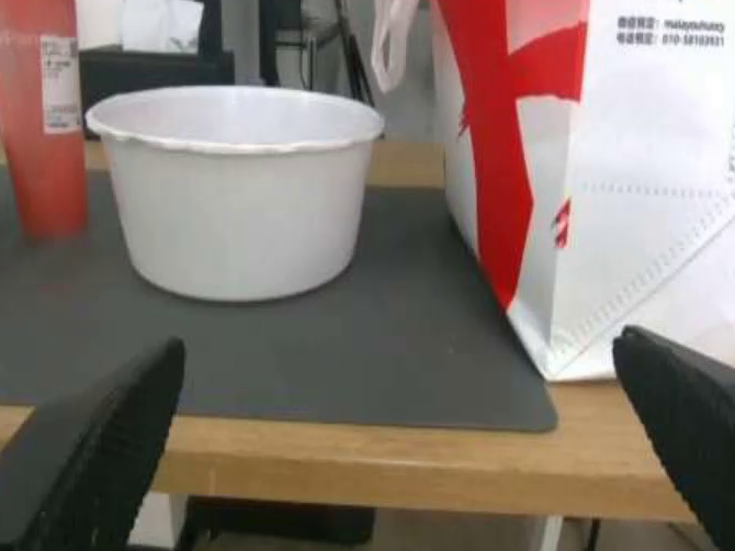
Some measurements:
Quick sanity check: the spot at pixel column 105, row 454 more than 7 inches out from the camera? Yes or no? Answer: no
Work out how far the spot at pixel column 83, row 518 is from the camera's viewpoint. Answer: 3.1 inches
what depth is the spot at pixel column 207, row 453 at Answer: 10.5 inches
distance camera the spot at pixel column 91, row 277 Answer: 16.2 inches
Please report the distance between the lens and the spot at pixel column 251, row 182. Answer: 13.7 inches
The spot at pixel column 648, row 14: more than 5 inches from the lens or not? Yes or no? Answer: yes
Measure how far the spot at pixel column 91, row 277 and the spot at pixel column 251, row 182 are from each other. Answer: 6.4 inches
